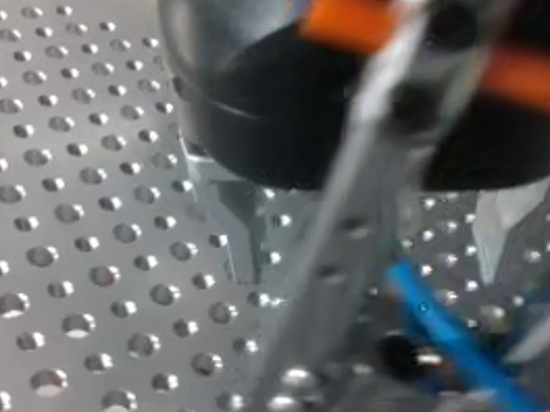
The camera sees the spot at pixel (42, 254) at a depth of 214mm.
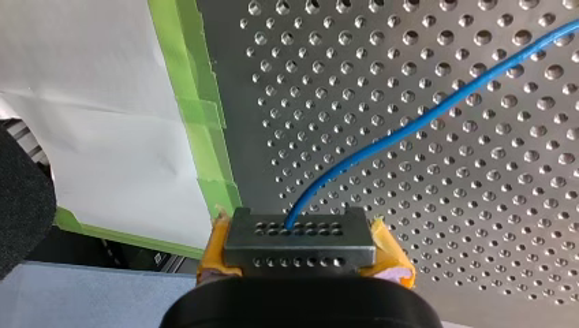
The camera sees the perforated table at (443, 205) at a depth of 327mm.
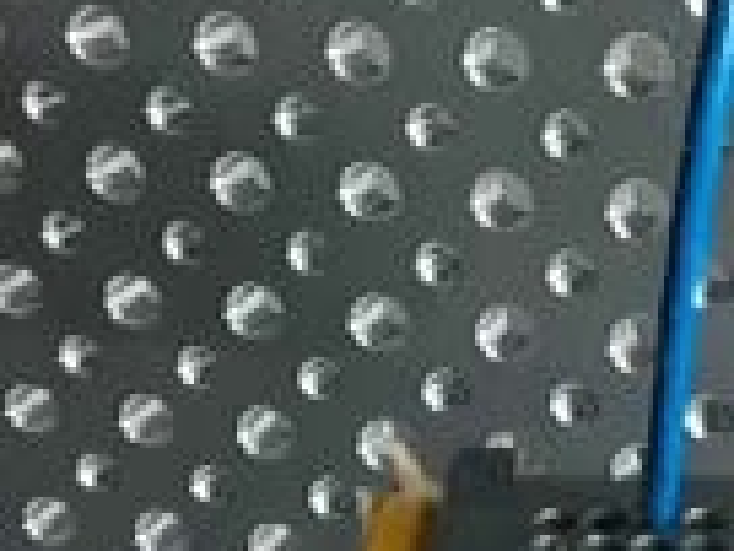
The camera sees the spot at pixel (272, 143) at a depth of 241mm.
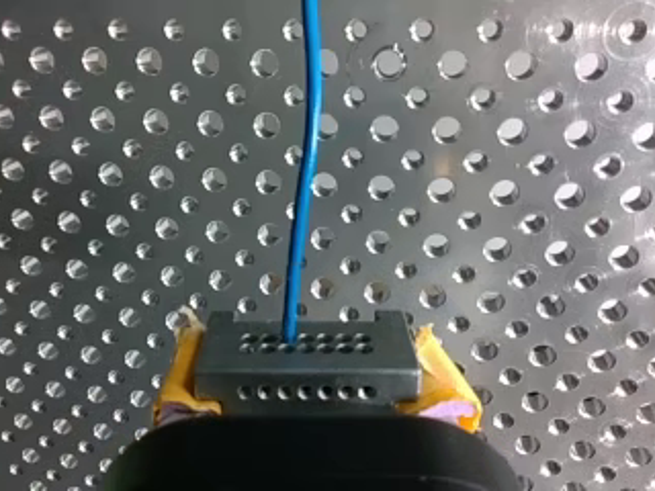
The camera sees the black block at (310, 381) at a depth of 107mm.
